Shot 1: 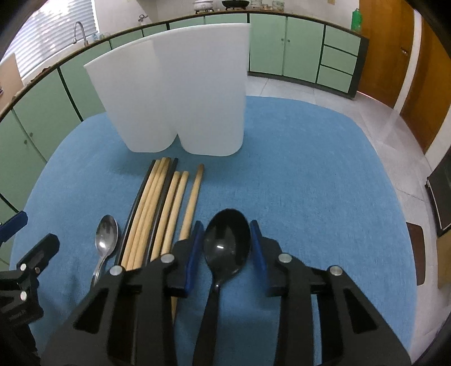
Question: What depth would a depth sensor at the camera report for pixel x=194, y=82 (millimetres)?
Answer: 124

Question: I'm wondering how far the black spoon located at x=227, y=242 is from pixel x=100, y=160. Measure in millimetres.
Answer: 210

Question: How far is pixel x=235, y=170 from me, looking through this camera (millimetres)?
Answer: 170

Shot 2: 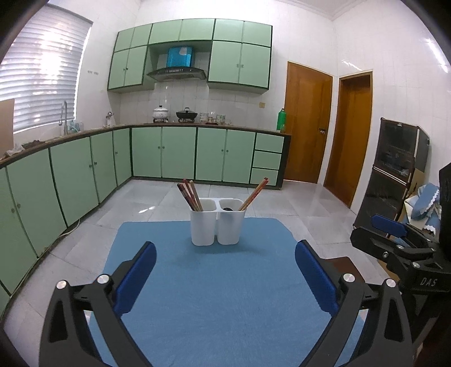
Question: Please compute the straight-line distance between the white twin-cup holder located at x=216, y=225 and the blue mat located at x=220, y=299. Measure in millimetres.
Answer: 206

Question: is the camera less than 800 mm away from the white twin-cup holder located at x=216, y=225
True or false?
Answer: true

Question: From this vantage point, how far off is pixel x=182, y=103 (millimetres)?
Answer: 2338

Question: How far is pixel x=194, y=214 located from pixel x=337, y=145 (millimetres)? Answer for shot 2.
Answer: 2946

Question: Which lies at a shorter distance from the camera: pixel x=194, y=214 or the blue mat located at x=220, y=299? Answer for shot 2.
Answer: blue mat located at x=220, y=299

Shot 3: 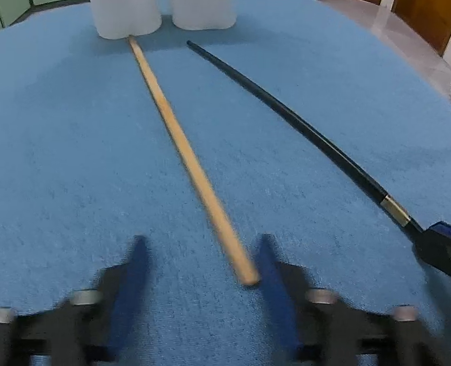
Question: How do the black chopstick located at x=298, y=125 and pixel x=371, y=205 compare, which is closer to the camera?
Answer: pixel x=371, y=205

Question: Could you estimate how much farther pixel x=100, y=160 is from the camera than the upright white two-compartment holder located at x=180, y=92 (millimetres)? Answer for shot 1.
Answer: 61

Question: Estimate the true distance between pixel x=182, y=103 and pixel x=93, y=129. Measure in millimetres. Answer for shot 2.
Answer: 1432

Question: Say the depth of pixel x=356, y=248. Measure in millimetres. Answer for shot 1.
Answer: 113

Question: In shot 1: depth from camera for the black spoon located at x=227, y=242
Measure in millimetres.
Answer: 108

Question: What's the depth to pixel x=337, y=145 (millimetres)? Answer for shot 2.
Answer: 2434

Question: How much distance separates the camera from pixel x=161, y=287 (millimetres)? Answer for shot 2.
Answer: 326

